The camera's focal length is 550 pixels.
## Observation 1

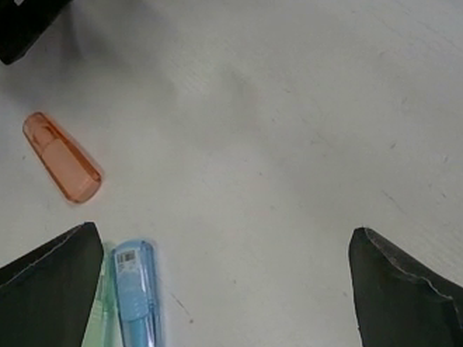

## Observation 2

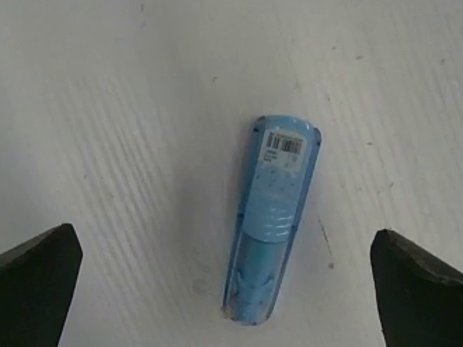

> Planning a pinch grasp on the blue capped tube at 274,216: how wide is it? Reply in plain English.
The true width of the blue capped tube at 274,216 is 2.4 cm.
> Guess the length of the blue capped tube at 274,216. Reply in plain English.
A ruler laid along the blue capped tube at 274,216 would read about 8.4 cm.
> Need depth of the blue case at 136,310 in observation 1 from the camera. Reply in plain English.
The estimated depth of the blue case at 136,310 in observation 1 from the camera is 32.7 cm.
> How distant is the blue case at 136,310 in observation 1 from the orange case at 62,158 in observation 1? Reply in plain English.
The blue case at 136,310 in observation 1 lies at a distance from the orange case at 62,158 in observation 1 of about 12.4 cm.
